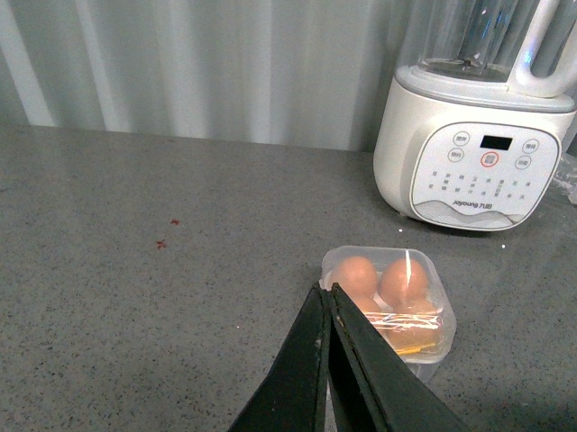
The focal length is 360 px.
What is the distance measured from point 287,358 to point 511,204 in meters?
0.432

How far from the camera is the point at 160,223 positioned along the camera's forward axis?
1.474 feet

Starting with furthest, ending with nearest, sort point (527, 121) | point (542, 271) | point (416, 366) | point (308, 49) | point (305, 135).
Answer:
point (305, 135), point (308, 49), point (542, 271), point (527, 121), point (416, 366)

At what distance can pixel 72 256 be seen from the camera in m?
0.388

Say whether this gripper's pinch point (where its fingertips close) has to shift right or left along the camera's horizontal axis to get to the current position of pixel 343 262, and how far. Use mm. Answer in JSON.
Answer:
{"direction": "right", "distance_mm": 39}

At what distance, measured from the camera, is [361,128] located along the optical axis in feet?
2.124

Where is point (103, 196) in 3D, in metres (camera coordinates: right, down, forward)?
(-0.257, -0.035, 0.498)

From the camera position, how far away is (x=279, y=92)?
63.4 centimetres

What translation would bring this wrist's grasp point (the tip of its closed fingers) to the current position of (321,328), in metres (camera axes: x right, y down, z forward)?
(-0.002, 0.002, -0.023)

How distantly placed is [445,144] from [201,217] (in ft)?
0.996

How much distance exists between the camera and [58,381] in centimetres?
26.5

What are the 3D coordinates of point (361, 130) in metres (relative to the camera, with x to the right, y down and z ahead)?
(0.132, -0.164, 0.649)

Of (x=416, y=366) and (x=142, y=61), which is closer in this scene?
(x=416, y=366)

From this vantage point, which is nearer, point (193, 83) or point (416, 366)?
point (416, 366)

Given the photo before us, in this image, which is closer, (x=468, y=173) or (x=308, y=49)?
(x=468, y=173)

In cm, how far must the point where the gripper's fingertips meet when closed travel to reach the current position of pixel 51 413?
25.0

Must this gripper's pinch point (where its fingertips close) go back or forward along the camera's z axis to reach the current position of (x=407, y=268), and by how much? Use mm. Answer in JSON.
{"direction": "forward", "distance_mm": 203}

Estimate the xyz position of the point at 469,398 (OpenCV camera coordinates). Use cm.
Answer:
(13.9, 13.6, 27.4)

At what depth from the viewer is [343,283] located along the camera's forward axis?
30.0 centimetres

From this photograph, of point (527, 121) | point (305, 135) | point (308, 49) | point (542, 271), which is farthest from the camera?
point (305, 135)

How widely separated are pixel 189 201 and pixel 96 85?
0.346 m

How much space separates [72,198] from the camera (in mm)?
492

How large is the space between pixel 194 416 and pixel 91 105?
63.8cm

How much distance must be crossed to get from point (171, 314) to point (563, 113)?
1.458 feet

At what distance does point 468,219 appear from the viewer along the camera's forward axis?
1.409 ft

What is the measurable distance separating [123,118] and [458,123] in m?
0.592

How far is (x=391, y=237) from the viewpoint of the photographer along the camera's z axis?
454mm
